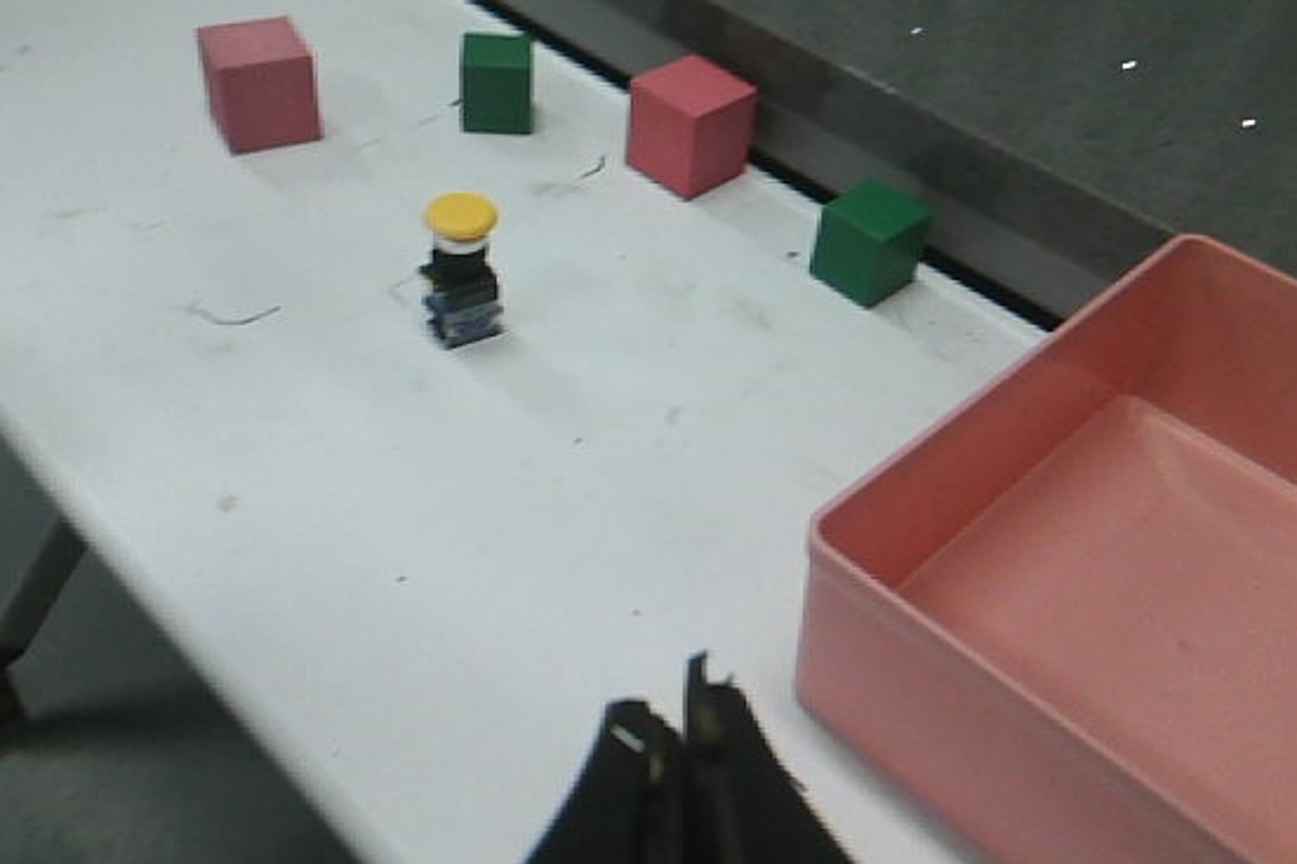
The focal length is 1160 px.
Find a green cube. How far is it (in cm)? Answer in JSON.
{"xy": [869, 236], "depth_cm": 66.5}
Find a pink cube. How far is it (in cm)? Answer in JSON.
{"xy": [693, 107], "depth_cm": 72.7}
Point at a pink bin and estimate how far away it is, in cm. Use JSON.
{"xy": [1112, 617], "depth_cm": 53.7}
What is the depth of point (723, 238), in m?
0.734
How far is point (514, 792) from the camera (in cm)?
45.6
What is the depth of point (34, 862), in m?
1.163
